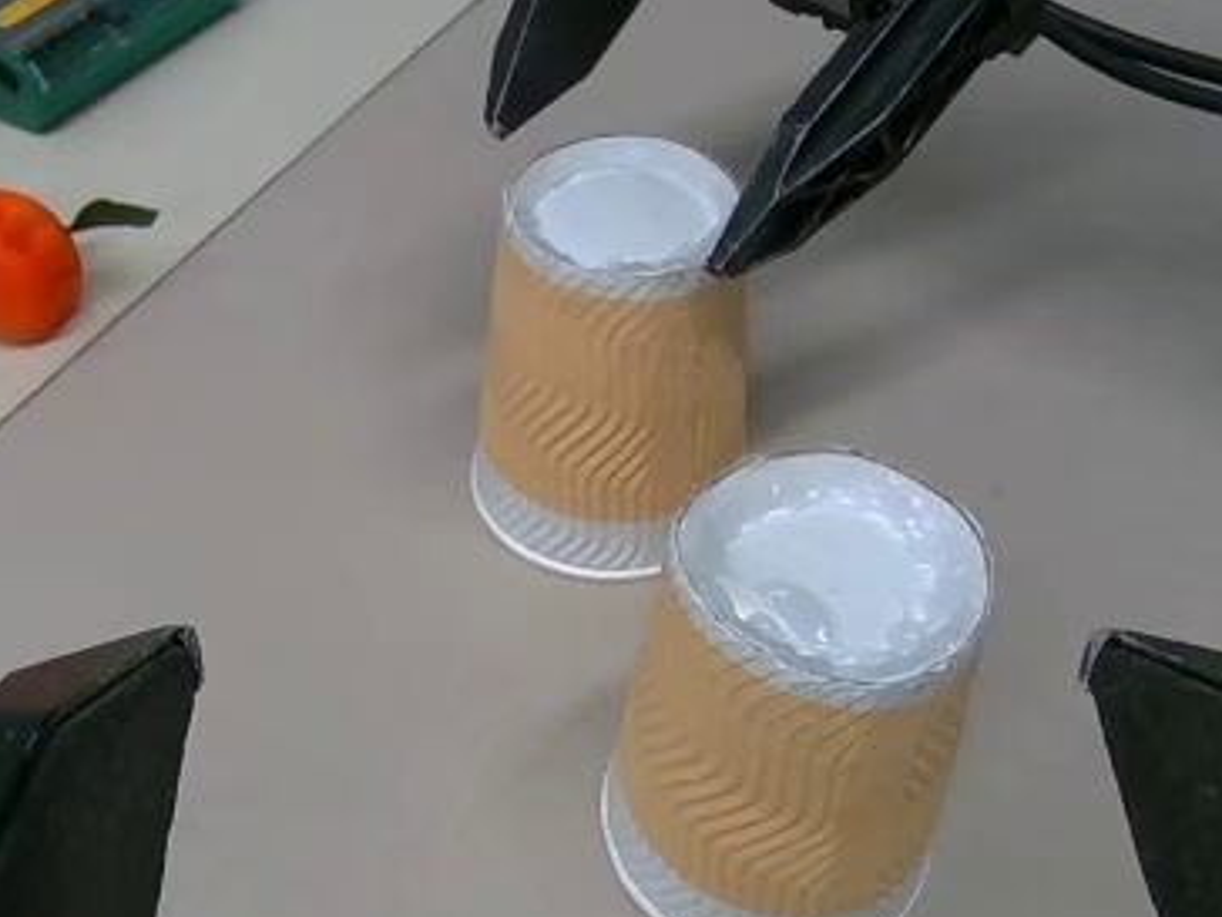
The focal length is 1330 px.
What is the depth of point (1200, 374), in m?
0.368
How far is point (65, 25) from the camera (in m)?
0.462
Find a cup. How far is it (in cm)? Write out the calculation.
Position in the image: (777, 780)
Edge pixels: (636, 666), (954, 750)
Apparent size = √((954 − 636)² + (750 − 666)²) = 329 px
Physical size ≈ 5.7 cm
Depth = focal length × physical size ÷ apparent size = 1330 × 5.7 ÷ 329 = 23.0 cm
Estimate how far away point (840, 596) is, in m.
0.217
